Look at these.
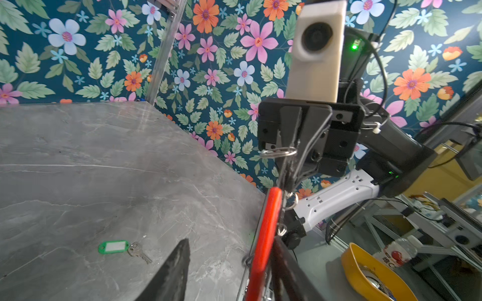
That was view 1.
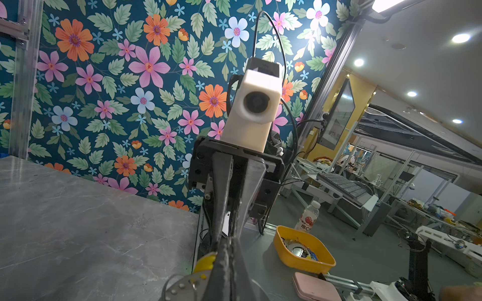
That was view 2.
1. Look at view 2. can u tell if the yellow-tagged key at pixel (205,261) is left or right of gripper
Left
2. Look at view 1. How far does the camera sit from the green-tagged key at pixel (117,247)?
0.319 m
